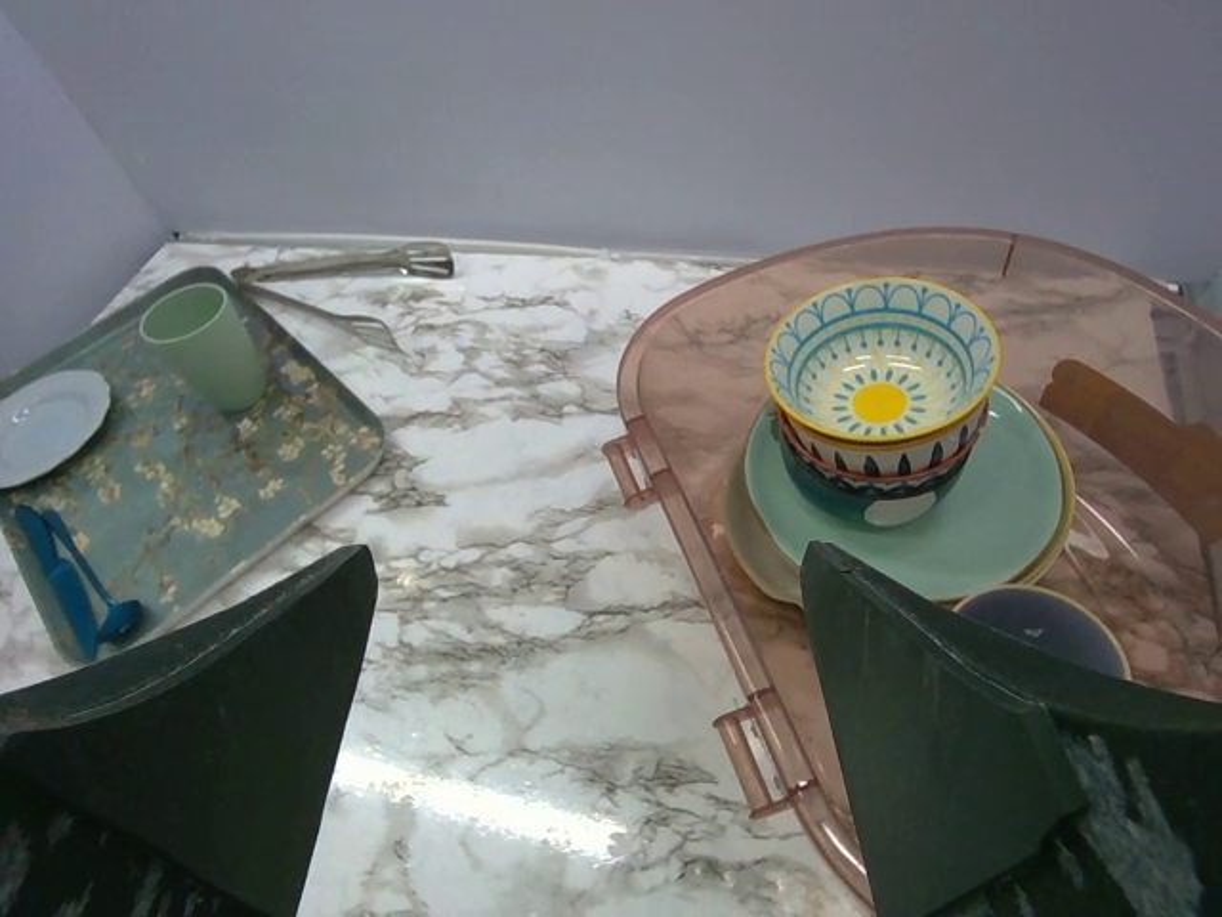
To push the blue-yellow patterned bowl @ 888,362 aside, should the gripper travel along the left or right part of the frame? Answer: Right
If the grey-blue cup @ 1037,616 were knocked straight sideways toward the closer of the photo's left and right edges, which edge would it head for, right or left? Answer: Right
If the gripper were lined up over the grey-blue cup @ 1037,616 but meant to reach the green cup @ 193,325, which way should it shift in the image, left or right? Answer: Left
